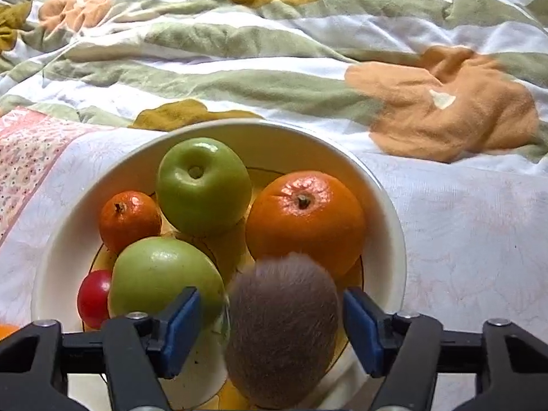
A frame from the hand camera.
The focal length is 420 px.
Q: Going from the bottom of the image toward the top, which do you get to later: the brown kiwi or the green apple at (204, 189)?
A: the green apple
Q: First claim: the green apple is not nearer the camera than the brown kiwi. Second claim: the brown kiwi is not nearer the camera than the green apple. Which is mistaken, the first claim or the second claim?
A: the second claim
